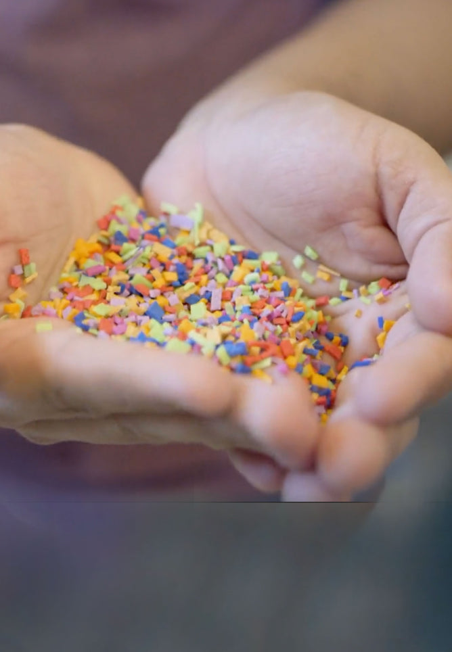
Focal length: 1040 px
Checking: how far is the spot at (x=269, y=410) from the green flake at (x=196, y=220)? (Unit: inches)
Close to 4.1in.

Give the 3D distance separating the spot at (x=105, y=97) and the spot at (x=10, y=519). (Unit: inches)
They're about 6.9in apart.

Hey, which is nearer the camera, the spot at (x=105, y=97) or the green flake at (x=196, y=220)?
It looks like the green flake at (x=196, y=220) is nearer.

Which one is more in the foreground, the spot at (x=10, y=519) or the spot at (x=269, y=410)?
Closer: the spot at (x=269, y=410)

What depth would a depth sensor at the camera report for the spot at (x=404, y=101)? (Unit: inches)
Estimated at 13.7in.

